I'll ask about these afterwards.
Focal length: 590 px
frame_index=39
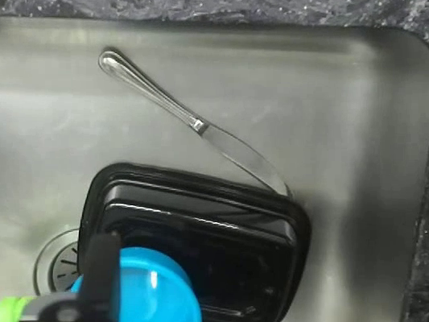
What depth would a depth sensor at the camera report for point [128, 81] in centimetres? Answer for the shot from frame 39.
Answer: Around 52.9 centimeters
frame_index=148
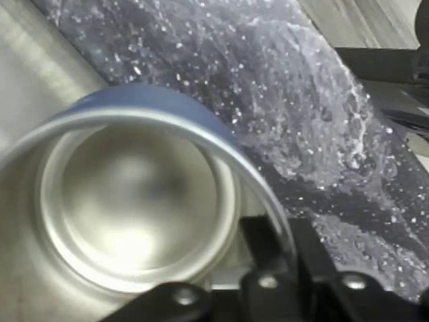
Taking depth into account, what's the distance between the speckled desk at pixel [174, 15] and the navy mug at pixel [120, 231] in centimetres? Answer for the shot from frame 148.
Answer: Around 9.5 centimeters
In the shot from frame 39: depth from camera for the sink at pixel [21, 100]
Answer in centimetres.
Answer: Around 53.5 centimeters
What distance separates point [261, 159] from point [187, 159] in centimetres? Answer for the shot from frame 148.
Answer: Around 5.2 centimeters
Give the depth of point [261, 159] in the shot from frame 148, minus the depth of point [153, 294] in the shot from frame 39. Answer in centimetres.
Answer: -23.6 centimeters
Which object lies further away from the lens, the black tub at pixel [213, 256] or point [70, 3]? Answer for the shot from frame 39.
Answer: The black tub at pixel [213, 256]
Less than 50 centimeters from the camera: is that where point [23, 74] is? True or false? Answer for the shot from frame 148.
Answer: True
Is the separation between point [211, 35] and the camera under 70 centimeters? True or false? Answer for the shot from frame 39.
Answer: True
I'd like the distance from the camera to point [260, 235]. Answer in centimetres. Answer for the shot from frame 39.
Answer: Around 53.4 centimeters
